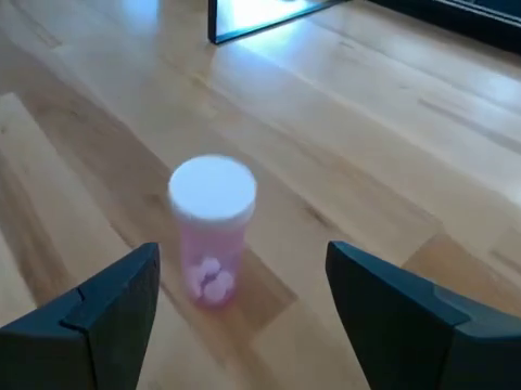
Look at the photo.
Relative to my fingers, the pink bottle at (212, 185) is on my left.
